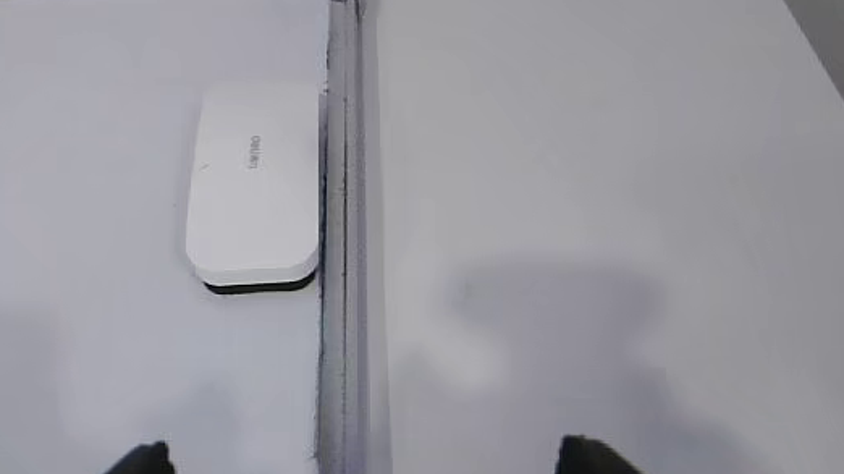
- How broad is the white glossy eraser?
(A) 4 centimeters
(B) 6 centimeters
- B
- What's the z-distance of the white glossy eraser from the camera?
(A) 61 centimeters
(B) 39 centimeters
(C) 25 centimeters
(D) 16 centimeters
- B
